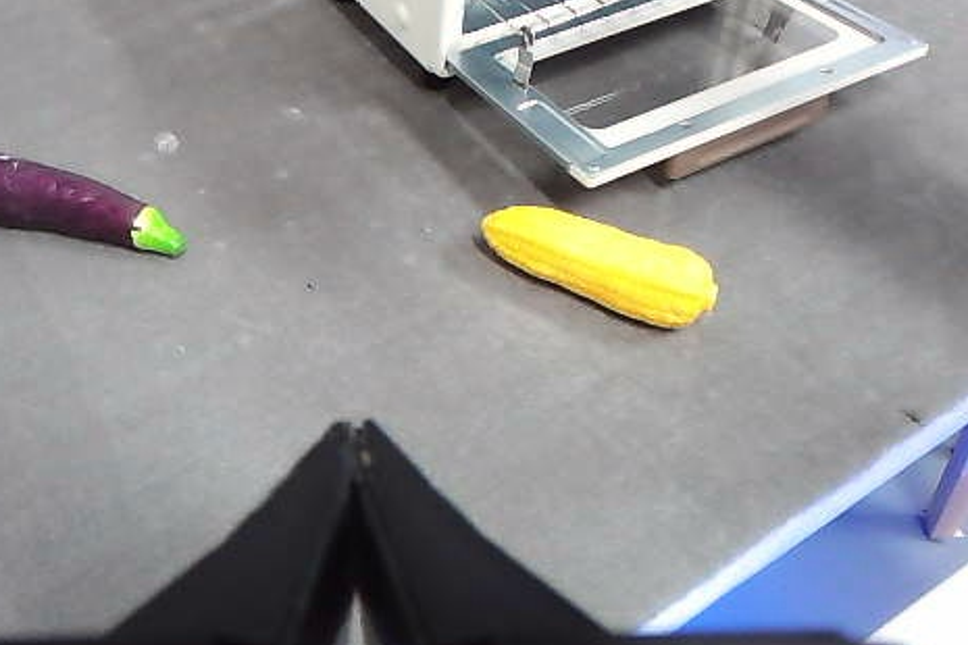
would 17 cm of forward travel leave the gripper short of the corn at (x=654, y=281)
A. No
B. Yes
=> B. Yes
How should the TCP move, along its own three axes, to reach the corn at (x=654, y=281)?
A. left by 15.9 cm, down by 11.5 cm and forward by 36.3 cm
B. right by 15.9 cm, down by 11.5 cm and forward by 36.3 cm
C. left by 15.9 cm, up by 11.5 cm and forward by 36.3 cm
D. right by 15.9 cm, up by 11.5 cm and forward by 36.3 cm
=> B. right by 15.9 cm, down by 11.5 cm and forward by 36.3 cm
